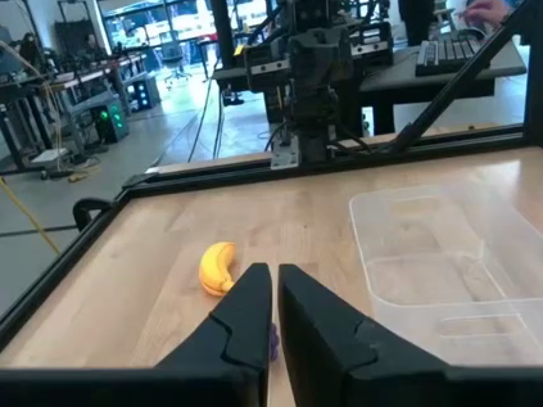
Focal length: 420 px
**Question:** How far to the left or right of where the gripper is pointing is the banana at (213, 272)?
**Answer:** 39 mm left, roughly.

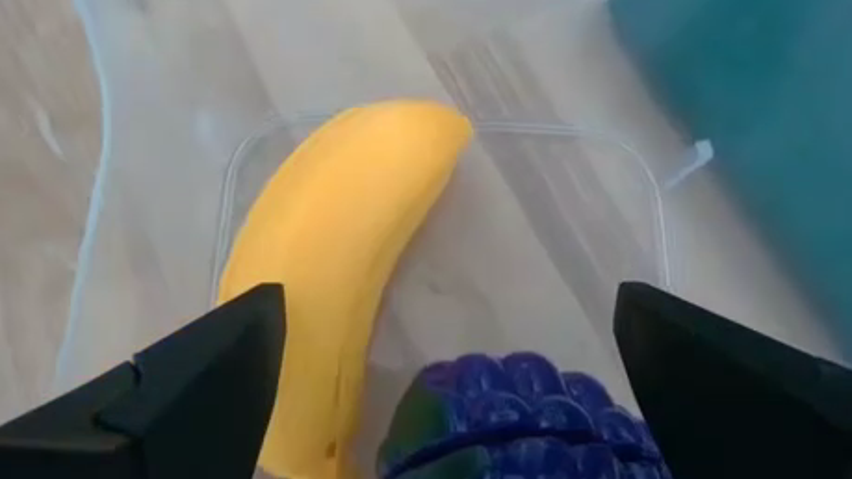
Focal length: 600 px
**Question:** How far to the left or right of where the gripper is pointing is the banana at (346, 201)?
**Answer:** 22 mm left, roughly.

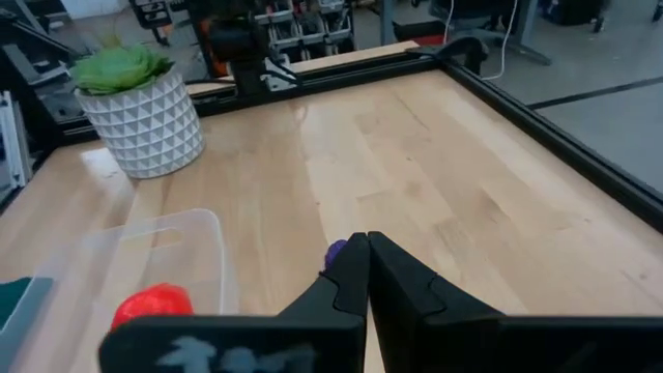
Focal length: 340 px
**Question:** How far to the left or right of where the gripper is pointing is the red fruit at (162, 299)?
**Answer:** 142 mm left, roughly.

